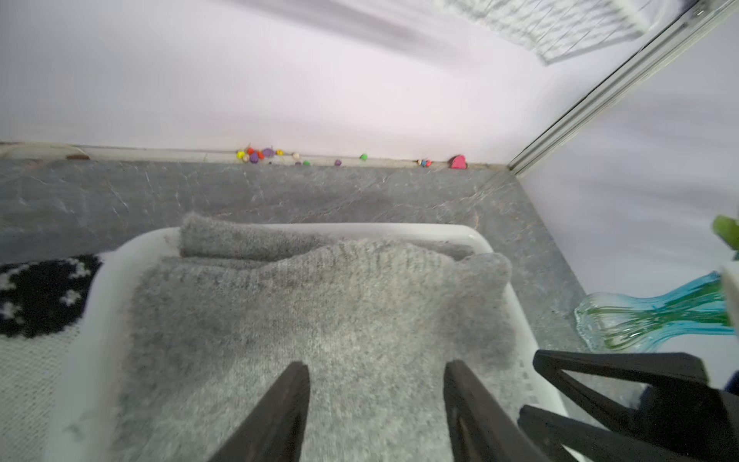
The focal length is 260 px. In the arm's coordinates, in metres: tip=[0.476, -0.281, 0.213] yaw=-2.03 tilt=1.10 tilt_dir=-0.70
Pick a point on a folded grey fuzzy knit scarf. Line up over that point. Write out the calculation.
Folded grey fuzzy knit scarf: at (319, 319)
Where the gripper would land: (310, 388)
Gap right in the image: about 0.000 m
Gap up in the image: about 0.038 m
Image right, in the arm's axes = (cos(yaw), sin(yaw)) = (cos(-2.03), sin(-2.03)) = (-0.443, -0.896)
Image up, in the arm's axes = (-sin(yaw), cos(yaw)) = (0.896, -0.443)
Move = gap right * image right + gap up * image up = 0.000 * (-0.443, -0.896) + 0.038 * (0.896, -0.443) = (0.034, -0.017) m
Goal = tip + move = (0.476, -0.281) + (0.034, -0.017) = (0.510, -0.298) m
Length of the move = sqrt(0.034^2 + (-0.017)^2) = 0.038 m
Lined up to begin with (within 0.02 m)? 0.038 >= 0.02, so no
